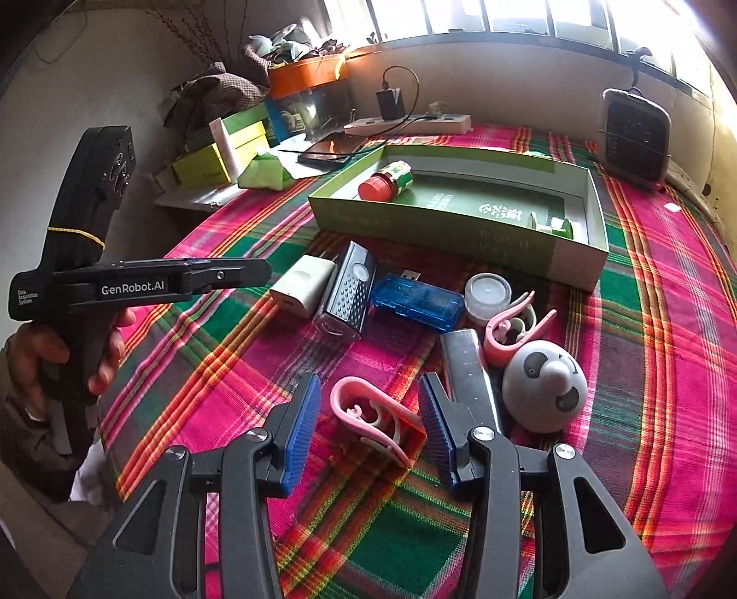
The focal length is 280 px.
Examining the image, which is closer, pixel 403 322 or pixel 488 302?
pixel 488 302

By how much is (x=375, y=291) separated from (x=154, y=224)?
1143 millimetres

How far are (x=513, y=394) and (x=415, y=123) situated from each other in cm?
49.9

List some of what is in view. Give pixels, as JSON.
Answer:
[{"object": "barred window", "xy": [506, 18]}]

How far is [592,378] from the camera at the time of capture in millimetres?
112

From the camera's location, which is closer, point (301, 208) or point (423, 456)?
point (423, 456)

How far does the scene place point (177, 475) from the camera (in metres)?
0.053

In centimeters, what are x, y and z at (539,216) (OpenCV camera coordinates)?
(15.2, -8.1, 20.6)

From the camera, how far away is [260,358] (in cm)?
17.2

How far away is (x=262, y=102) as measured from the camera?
0.510 metres

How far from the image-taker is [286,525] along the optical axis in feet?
0.328

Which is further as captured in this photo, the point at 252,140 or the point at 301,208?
the point at 252,140

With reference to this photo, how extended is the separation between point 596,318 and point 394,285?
0.432 ft

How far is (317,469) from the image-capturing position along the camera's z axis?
4.64 inches

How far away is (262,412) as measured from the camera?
0.145 m

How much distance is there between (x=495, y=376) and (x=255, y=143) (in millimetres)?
661

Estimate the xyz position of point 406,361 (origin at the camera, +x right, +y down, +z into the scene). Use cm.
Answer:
(2.1, 2.8, 14.9)

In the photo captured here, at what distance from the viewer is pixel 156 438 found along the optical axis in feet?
0.464
